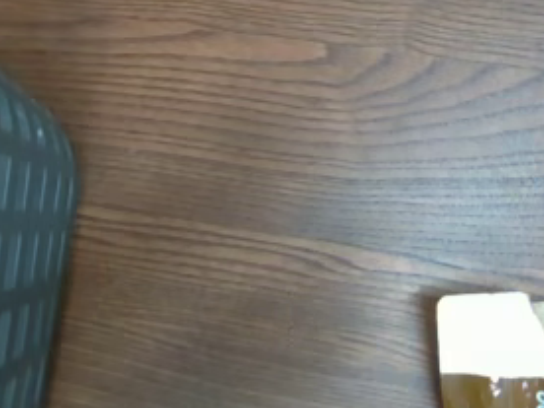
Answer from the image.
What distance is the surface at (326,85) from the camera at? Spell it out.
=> forty centimetres
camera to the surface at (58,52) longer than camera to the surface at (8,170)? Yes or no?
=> yes
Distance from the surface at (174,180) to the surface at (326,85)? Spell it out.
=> eleven centimetres
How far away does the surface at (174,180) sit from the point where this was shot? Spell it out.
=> forty-one centimetres
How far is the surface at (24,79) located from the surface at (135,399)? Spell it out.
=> twenty-two centimetres
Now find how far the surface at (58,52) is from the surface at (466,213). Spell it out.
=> twenty-eight centimetres
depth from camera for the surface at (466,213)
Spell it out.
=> thirty-nine centimetres
